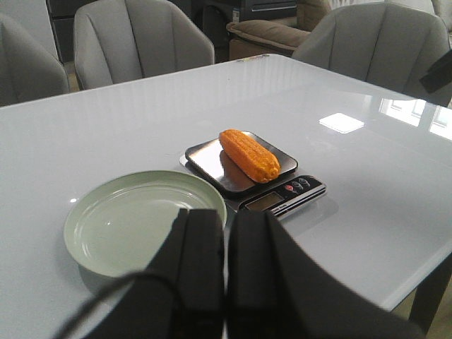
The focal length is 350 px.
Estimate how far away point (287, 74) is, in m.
1.00
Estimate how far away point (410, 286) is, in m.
0.40
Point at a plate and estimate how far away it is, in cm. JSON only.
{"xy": [118, 225], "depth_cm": 45.1}
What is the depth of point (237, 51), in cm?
197.9
